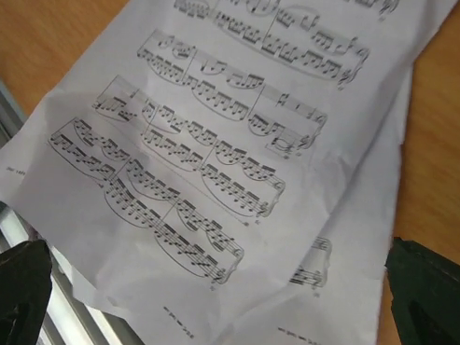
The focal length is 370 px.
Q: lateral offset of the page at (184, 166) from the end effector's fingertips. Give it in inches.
Left by 0.9 in.
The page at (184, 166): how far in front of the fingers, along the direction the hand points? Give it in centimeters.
14.7 cm.
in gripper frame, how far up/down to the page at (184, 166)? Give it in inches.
Down by 2.4 in.
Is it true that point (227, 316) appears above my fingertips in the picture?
No.
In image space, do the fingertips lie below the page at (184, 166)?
Yes.
